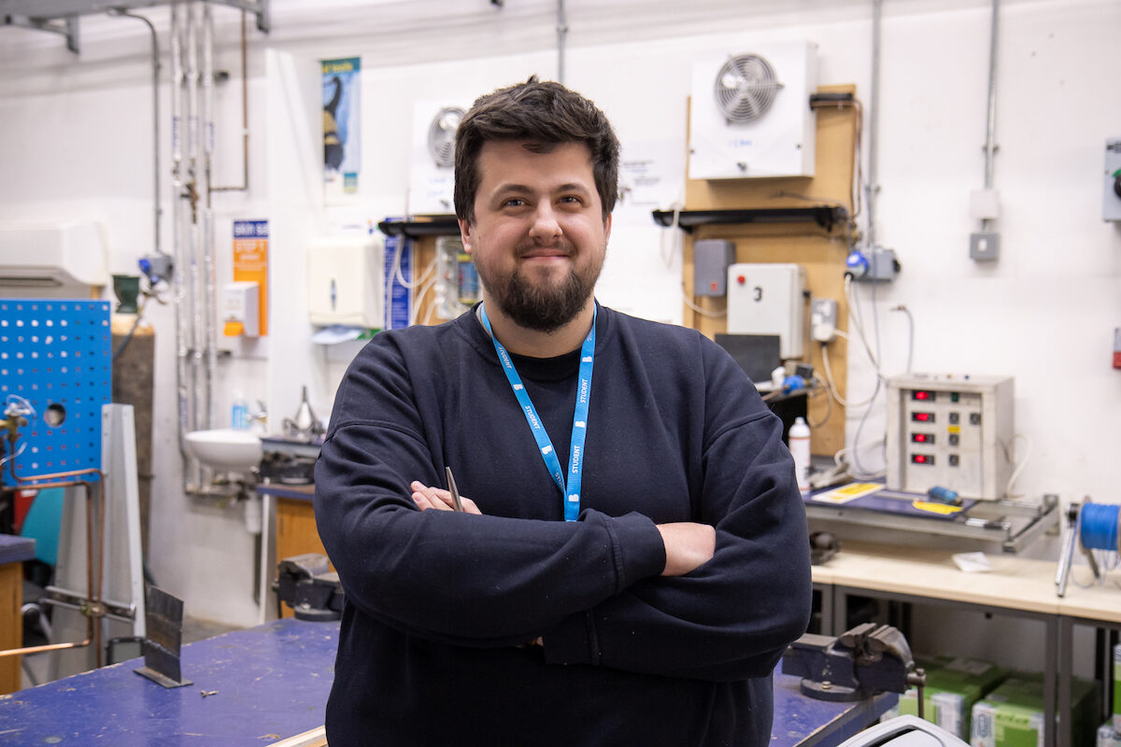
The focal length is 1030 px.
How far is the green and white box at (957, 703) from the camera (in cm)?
304.5
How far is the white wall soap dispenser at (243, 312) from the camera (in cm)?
464.8
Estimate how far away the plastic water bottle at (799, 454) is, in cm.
344.3
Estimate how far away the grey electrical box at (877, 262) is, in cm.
352.7
